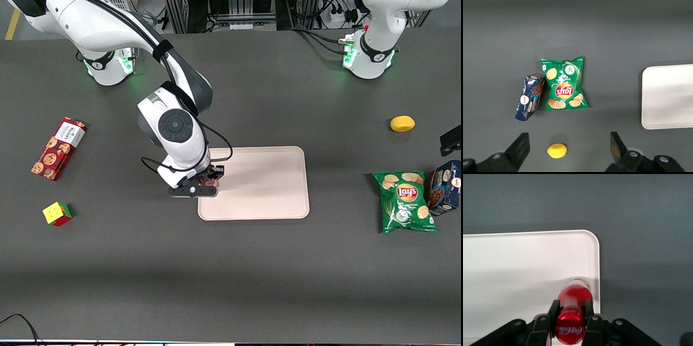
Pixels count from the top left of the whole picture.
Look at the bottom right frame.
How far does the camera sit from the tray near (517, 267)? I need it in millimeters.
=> About 306 millimeters
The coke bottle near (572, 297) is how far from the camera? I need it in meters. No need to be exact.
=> About 0.16 meters
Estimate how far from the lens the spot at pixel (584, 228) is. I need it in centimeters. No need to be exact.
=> About 29 centimeters
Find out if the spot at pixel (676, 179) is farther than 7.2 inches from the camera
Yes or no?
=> Yes
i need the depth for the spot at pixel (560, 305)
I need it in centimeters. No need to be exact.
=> About 15 centimeters
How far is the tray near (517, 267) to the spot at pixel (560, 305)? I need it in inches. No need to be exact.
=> About 8 inches
